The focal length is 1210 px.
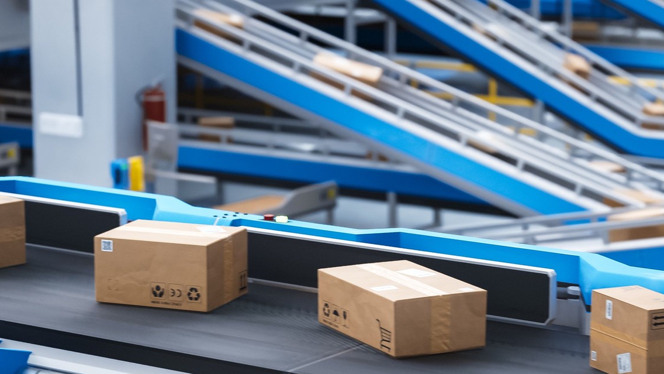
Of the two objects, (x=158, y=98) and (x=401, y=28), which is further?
(x=401, y=28)

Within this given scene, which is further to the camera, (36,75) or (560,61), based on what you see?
(560,61)

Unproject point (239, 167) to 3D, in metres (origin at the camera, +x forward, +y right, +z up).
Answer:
(10.56, -0.81, 0.17)

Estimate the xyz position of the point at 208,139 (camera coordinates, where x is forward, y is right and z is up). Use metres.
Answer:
(10.88, -1.11, 0.43)

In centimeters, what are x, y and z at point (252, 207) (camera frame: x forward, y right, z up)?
(928, -61, -16)

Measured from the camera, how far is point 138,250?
151 inches

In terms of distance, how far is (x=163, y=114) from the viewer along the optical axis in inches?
375

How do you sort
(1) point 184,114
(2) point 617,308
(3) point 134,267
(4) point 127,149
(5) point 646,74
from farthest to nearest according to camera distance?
(5) point 646,74, (1) point 184,114, (4) point 127,149, (3) point 134,267, (2) point 617,308

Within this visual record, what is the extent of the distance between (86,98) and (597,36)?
32.2 feet

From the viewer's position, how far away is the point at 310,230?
13.6 feet

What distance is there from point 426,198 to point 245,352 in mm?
7153

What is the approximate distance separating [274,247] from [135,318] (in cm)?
61

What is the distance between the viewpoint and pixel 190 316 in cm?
377

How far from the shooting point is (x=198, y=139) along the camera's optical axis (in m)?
10.8

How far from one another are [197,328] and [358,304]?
51cm

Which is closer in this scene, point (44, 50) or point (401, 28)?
point (44, 50)

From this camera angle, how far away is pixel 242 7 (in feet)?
40.9

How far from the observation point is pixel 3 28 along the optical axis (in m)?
10.4

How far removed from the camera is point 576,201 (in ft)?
28.5

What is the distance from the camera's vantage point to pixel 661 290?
3514mm

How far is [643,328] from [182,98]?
1036 cm

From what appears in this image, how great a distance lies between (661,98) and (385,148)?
151 inches

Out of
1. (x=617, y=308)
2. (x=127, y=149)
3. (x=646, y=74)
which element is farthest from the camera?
(x=646, y=74)
